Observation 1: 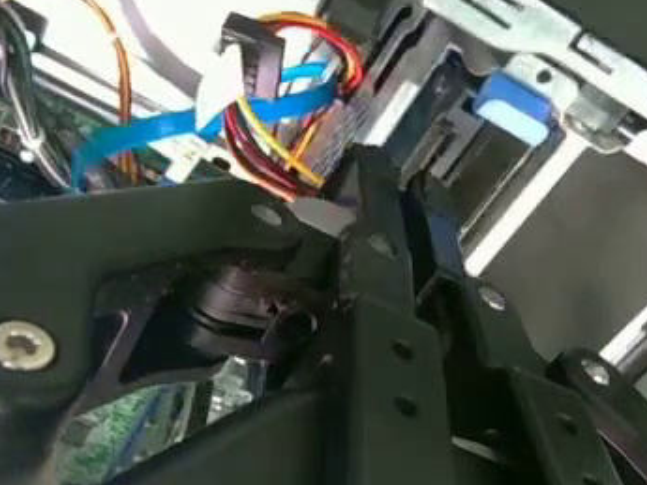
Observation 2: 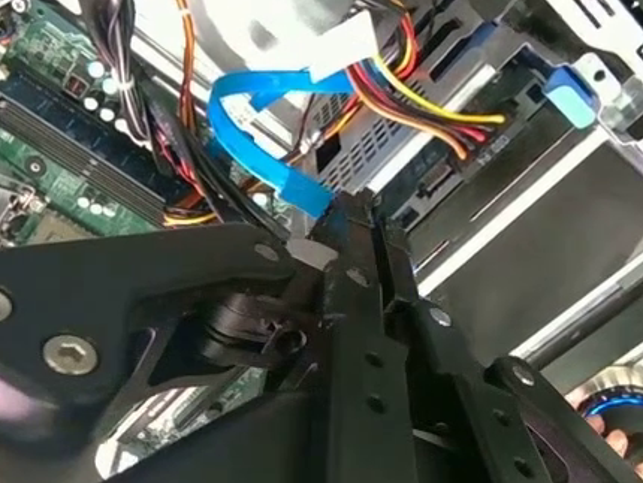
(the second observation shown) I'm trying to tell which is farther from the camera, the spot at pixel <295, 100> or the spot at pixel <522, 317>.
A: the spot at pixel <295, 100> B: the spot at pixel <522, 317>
A

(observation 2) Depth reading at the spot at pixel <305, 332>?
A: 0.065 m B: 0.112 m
B

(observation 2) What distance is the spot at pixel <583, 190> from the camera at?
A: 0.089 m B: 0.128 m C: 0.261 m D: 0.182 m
C

